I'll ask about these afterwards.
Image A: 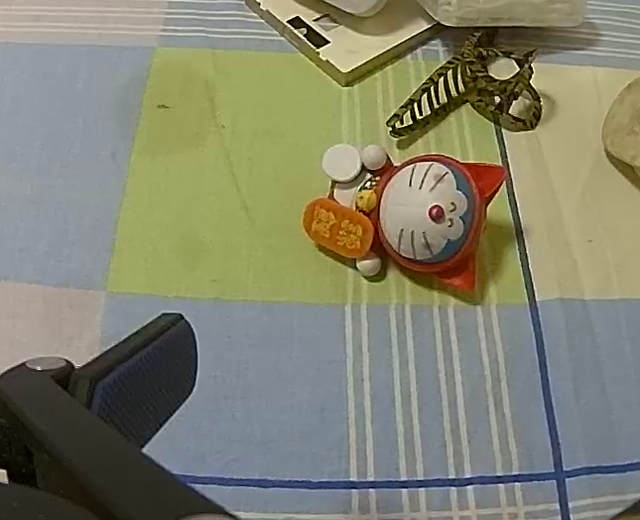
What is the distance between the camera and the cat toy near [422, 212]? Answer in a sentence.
The distance between the lens and the cat toy near [422, 212] is 27.4 centimetres.
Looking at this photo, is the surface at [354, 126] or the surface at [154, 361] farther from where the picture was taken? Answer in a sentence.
Of the surface at [354, 126] and the surface at [154, 361], the more remote from the camera is the surface at [354, 126].
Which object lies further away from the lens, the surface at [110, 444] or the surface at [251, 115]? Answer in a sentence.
Ranking the surface at [110, 444] and the surface at [251, 115] by depth, the farther comes out as the surface at [251, 115].
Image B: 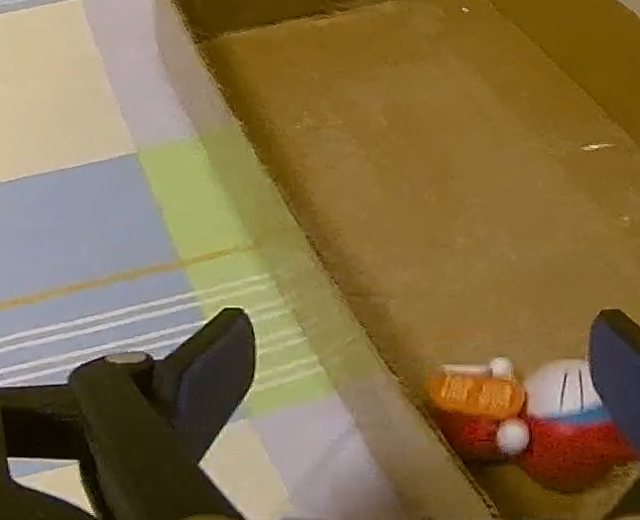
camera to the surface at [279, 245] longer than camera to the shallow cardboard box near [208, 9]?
No.
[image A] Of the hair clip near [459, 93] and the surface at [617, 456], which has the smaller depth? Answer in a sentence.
When the hair clip near [459, 93] and the surface at [617, 456] are compared by distance to the camera, the closer is the surface at [617, 456].
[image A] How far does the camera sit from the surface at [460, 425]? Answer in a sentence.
From the lens, the surface at [460, 425] is about 27.1 centimetres away.
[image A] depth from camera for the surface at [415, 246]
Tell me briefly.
The surface at [415, 246] is at a depth of 27.9 centimetres.
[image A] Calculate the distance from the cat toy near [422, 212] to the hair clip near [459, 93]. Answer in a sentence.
Between the cat toy near [422, 212] and the hair clip near [459, 93], the distance is 11.4 centimetres.
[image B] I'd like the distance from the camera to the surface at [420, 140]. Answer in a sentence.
From the lens, the surface at [420, 140] is about 35.8 centimetres away.
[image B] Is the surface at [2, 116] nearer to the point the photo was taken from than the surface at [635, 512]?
No.
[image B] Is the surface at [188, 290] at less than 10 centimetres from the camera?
No.
